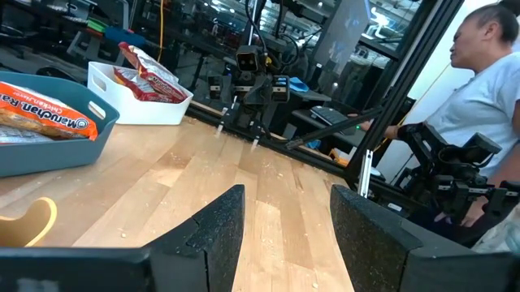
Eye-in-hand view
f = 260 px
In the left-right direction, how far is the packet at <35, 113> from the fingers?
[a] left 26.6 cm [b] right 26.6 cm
a
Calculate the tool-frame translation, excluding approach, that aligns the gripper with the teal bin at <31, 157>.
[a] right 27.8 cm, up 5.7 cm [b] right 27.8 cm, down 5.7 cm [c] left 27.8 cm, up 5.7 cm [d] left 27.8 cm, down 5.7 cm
d
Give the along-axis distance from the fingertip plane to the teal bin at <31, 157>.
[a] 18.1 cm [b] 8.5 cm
a
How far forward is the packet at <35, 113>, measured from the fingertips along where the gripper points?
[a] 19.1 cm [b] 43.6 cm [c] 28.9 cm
a
